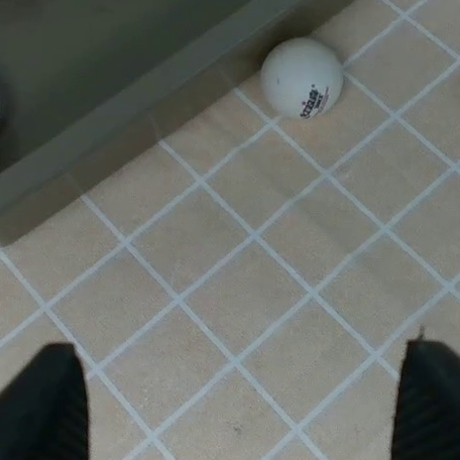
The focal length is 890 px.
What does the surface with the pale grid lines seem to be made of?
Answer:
It looks like beige tile with pale grout lines.
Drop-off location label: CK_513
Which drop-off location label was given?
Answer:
CK_513
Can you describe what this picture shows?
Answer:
A white ball with dark printing sits on a beige tiled surface beside a grey-green object with a straight edge, with dark gripper fingers at the bottom corners.
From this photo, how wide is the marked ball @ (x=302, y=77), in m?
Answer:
About 0.040 metres across.
